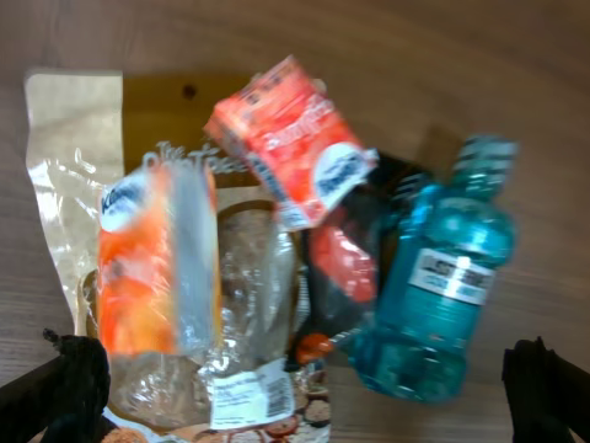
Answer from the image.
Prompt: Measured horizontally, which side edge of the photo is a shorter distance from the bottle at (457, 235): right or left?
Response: Right

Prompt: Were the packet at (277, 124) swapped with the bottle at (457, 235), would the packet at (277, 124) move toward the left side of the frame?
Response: No

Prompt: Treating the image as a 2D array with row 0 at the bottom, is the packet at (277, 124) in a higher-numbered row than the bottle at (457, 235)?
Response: Yes

